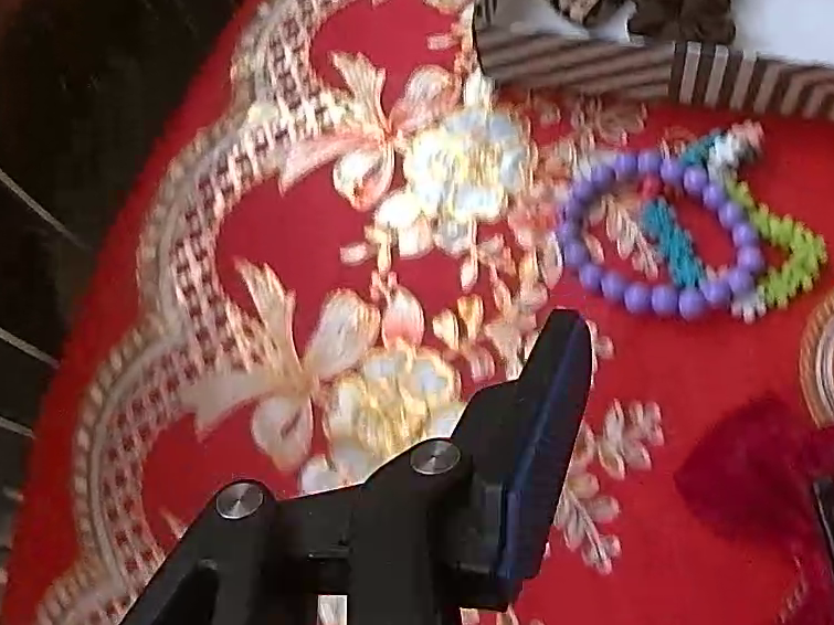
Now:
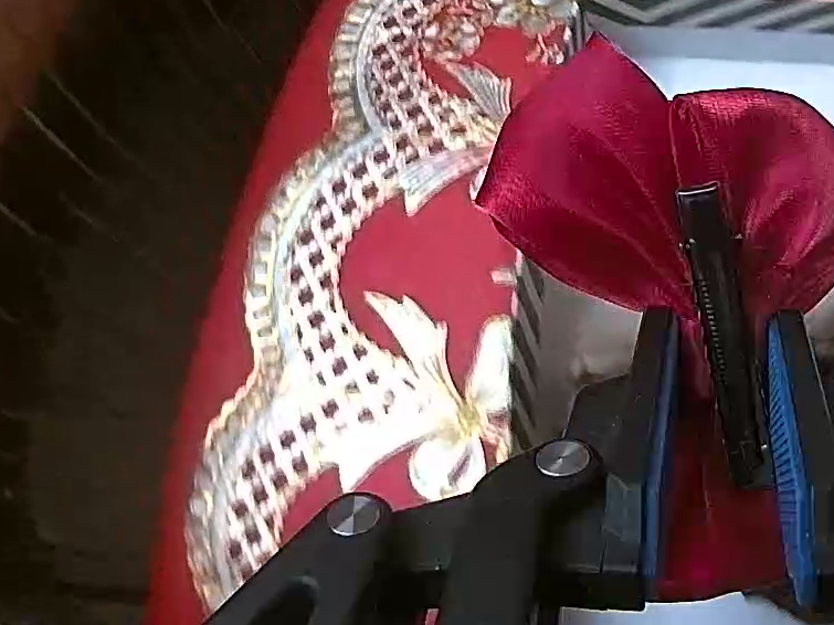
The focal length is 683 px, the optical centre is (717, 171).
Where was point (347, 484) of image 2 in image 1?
out of view
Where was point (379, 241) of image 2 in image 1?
out of view
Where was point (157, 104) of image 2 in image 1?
out of view
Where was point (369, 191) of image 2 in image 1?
out of view
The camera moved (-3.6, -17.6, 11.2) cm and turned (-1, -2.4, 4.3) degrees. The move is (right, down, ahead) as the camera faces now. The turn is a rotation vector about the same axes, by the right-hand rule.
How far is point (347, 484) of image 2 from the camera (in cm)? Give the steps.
Same point in image 1: out of view, so can't triangulate
Depth by eye ≈ 18.0 cm
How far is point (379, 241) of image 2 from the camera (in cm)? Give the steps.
Same point in image 1: out of view, so can't triangulate
Depth by eye ≈ 22.5 cm
